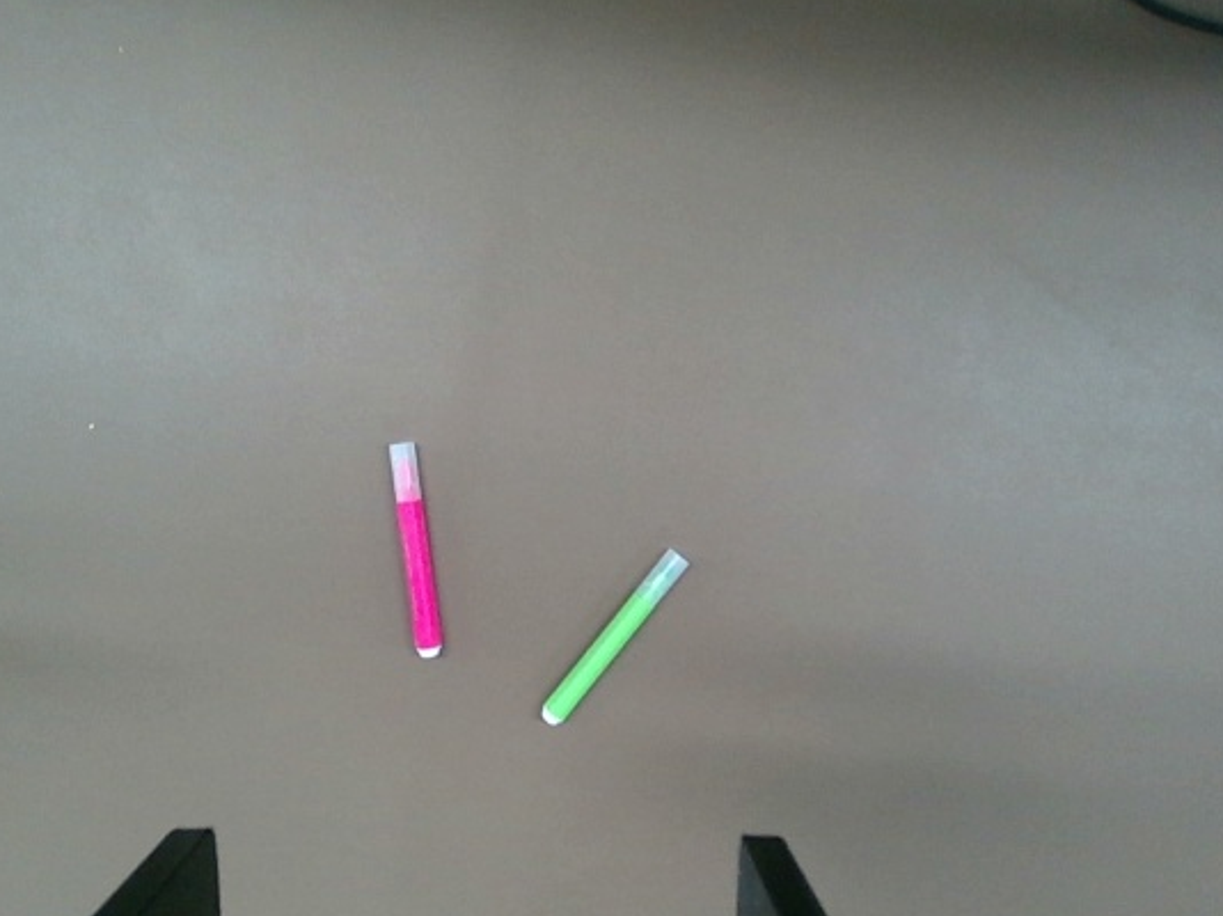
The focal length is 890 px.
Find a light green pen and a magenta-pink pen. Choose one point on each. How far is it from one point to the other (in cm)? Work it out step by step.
Light green pen: pixel (669, 566), depth ≈ 54.2 cm
Magenta-pink pen: pixel (399, 452), depth ≈ 53.8 cm
Gap across the image ≈ 17.8 cm
Depth gap = 54.2 - 53.8 = 0.4 cm
Distance = √(gap across the image² + depth gap²) = √(17.8² + 0.4²) = 17.8 cm
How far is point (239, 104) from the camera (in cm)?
51.9
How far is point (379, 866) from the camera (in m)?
0.576
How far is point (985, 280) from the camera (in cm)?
52.9
